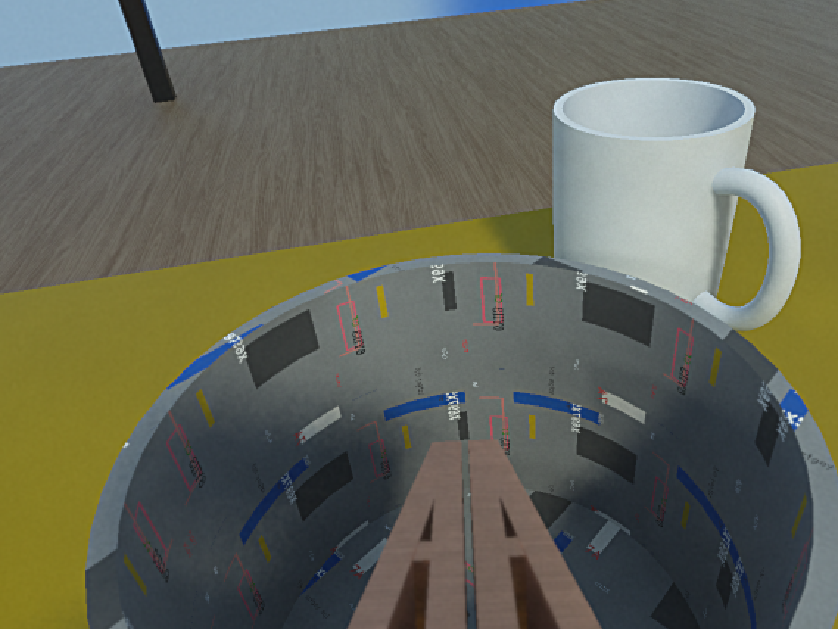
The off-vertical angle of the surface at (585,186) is 0°.
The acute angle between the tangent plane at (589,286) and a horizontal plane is 90°.
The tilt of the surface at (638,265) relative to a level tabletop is 89°.
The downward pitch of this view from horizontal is 35°.
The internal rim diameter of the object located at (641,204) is 0.070 meters.
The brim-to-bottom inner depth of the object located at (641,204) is 0.094 meters.
